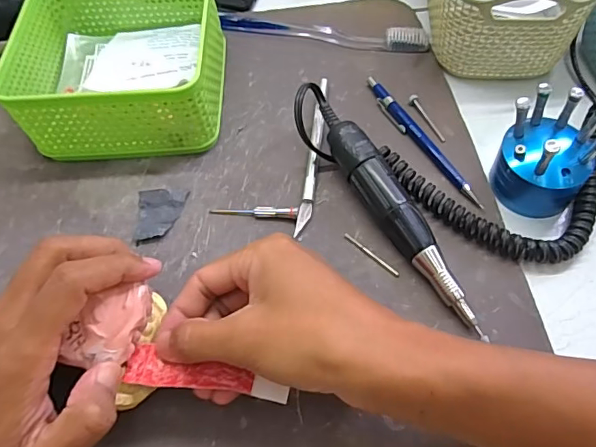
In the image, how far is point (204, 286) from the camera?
0.881 ft

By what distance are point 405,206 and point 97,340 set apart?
0.601 feet

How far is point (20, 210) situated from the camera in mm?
355

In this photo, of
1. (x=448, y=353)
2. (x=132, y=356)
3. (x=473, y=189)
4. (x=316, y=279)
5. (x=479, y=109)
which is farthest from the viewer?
(x=479, y=109)

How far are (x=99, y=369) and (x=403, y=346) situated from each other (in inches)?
5.63

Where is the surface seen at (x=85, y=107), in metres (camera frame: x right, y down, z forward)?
(-0.132, -0.074, 0.328)

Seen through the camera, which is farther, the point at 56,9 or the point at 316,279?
the point at 56,9

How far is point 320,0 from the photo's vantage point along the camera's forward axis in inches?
17.81

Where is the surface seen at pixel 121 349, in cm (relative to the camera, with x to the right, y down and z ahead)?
(-8.4, 6.1, 25.3)

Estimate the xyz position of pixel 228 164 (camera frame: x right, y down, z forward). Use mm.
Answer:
(-48, -43, 362)

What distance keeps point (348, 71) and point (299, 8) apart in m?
0.09

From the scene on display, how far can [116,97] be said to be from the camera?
0.32 m

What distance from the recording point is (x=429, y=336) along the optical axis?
0.689 ft

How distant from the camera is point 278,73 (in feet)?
1.33

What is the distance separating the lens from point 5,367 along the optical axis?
0.23 metres

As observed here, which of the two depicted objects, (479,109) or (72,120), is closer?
(72,120)

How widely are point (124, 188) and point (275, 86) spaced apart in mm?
138

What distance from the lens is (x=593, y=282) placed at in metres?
0.29

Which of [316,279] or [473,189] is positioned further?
[473,189]

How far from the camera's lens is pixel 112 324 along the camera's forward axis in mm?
252

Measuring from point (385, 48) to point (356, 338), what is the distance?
28.4 cm

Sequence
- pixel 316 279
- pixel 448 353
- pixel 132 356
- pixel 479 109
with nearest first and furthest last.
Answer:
pixel 448 353 < pixel 316 279 < pixel 132 356 < pixel 479 109

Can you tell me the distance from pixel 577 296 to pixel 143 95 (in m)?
0.30
